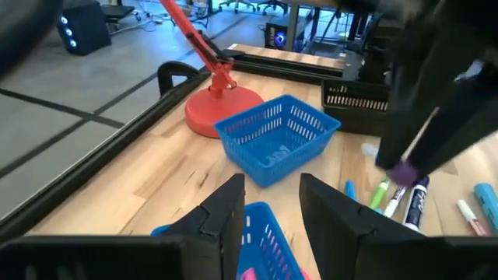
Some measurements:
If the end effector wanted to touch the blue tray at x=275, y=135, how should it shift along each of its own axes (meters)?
Right: 0.031 meters, down: 0.079 meters and forward: 0.308 meters.

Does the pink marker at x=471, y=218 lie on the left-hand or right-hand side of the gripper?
Right.

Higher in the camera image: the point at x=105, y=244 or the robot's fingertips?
The robot's fingertips.

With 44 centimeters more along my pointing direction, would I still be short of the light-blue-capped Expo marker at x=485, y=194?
No.

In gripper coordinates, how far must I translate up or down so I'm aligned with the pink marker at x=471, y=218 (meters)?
Down: 0.134 meters.

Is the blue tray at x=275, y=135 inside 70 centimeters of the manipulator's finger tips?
Yes.

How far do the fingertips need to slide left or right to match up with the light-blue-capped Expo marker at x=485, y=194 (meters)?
Right: 0.291 meters.

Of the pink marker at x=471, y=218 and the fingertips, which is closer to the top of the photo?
The fingertips.

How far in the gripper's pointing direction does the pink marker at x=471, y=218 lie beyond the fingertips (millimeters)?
156 millimeters.

